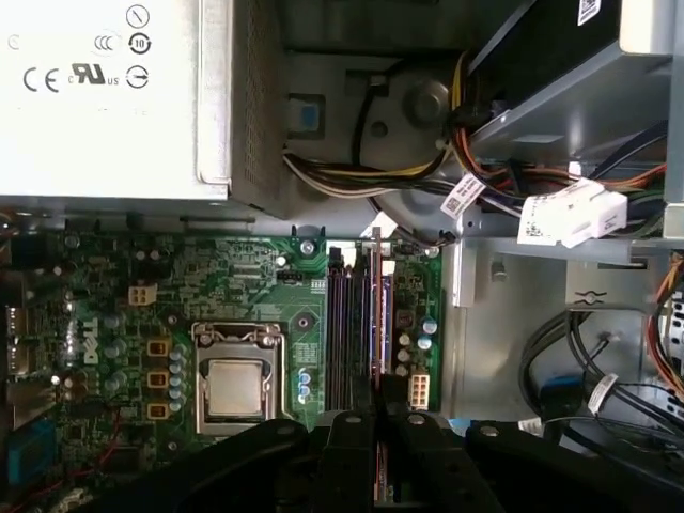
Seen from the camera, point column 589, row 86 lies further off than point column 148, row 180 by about 2.3 cm.
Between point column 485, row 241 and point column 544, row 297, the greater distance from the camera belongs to point column 544, row 297.
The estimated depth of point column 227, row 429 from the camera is 24.4 cm.
